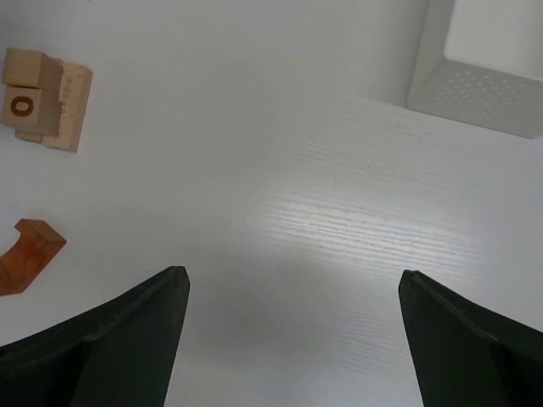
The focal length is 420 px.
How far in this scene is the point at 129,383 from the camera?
0.099 metres

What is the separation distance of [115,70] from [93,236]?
0.494 feet

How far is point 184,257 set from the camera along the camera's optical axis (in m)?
0.366

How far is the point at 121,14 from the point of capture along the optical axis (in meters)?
0.393

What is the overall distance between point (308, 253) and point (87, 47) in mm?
273

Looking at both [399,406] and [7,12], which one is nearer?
[399,406]

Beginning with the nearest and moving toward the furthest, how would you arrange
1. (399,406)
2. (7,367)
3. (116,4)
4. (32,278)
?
1. (7,367)
2. (399,406)
3. (32,278)
4. (116,4)

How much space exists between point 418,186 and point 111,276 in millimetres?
278

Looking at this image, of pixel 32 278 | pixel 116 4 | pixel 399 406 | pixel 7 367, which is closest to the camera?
pixel 7 367

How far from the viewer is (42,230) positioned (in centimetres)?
36.3

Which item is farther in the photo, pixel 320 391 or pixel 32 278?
pixel 32 278

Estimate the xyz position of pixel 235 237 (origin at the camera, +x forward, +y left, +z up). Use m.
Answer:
(0.364, 0.030, -0.030)

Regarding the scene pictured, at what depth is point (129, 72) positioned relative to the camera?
0.386 meters

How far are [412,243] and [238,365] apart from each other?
0.182 meters

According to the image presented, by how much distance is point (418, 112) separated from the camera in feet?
1.195

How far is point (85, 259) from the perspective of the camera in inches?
14.64

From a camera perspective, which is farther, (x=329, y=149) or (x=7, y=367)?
(x=329, y=149)

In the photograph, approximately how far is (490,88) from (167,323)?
0.895 ft

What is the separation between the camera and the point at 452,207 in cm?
35.4

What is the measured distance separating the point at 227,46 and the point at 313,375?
30.0 cm

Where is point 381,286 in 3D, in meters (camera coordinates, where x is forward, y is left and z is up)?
(0.351, -0.094, -0.072)

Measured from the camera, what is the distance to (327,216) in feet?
1.183

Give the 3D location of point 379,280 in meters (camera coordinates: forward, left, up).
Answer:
(0.352, -0.093, -0.066)
